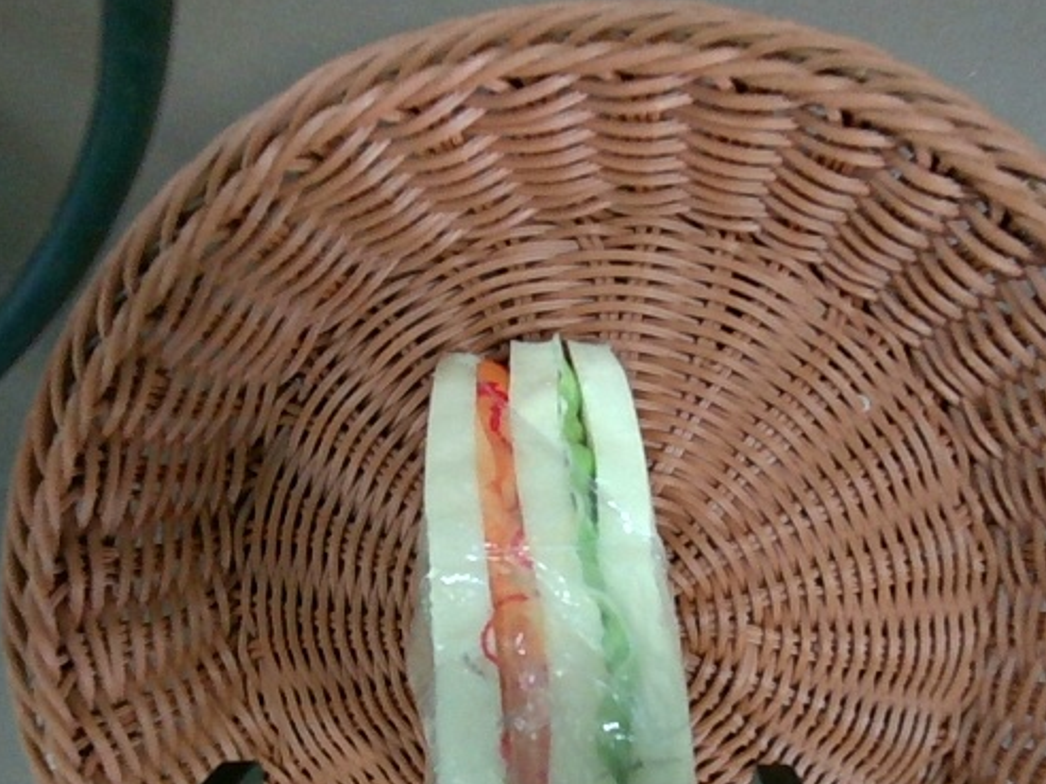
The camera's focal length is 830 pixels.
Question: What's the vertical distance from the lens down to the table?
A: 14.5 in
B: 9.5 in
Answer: B

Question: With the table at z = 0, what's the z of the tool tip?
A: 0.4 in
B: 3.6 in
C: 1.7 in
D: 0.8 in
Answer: B

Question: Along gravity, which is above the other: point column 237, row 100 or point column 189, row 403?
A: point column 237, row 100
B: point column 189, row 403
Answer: B

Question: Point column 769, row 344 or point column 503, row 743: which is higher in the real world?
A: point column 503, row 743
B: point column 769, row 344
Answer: A

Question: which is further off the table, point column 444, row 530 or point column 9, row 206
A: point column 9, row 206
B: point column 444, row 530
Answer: B

